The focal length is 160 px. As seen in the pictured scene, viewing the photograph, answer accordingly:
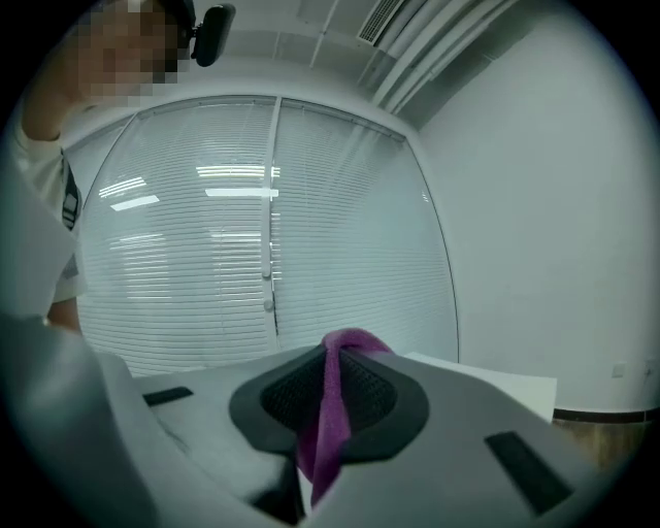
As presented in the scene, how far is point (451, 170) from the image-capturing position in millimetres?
975

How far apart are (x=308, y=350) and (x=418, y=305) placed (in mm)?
852

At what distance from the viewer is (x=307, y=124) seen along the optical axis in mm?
783

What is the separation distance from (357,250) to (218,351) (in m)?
0.686

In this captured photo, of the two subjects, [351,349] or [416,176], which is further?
[416,176]

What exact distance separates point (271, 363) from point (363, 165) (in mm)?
1052

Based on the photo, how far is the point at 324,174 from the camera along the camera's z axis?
731mm

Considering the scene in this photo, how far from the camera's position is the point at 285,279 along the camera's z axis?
0.566 meters

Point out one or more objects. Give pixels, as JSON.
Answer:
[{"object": "cloth", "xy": [328, 413]}]

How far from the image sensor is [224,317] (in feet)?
1.523

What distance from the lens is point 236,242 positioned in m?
0.526

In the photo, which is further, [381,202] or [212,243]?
[381,202]

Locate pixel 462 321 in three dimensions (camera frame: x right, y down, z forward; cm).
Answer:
(90.0, 38.7, 86.4)

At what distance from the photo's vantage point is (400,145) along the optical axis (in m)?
1.103

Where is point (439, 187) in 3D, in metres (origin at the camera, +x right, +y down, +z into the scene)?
(0.896, -0.656, 1.075)

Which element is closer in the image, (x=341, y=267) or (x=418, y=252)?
(x=341, y=267)

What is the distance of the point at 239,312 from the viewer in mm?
486

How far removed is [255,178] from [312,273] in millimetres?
494
